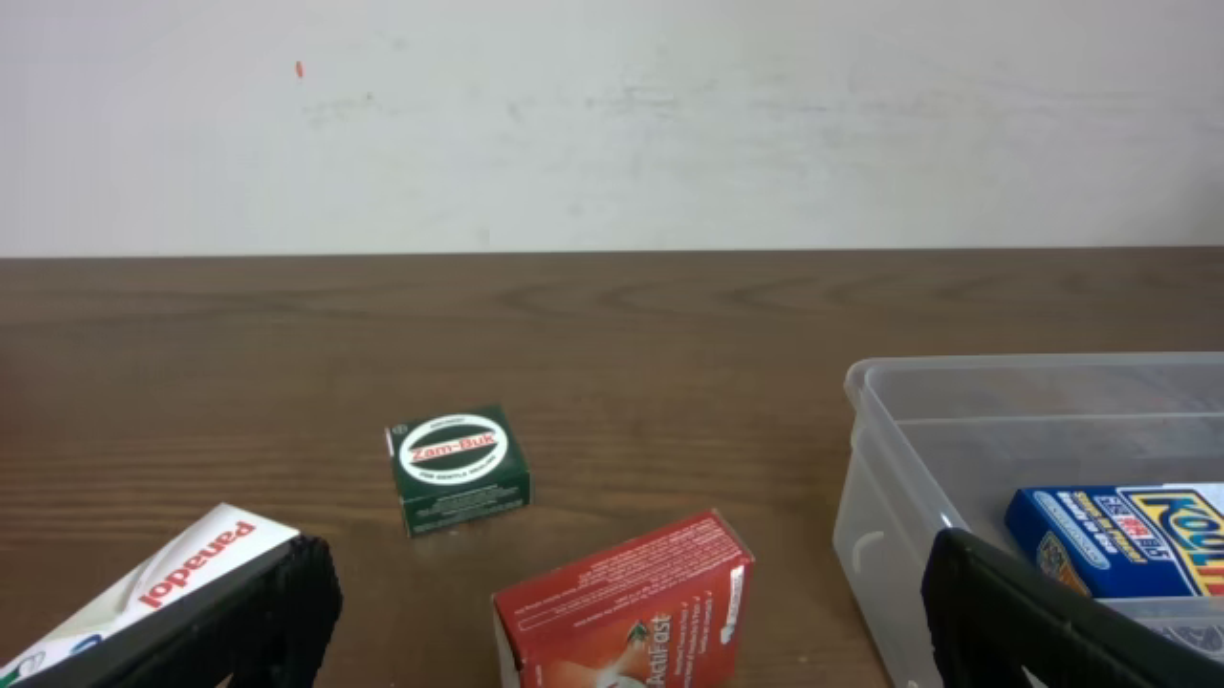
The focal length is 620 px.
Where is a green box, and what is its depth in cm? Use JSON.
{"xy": [461, 471], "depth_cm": 31.3}
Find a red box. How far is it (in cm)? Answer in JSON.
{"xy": [622, 622], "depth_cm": 19.5}
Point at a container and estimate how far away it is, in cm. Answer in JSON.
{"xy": [980, 427], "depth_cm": 28.7}
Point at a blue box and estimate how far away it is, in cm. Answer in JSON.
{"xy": [1123, 541], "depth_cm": 27.3}
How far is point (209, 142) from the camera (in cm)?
53.9
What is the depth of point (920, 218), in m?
0.627
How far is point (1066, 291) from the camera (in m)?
0.571
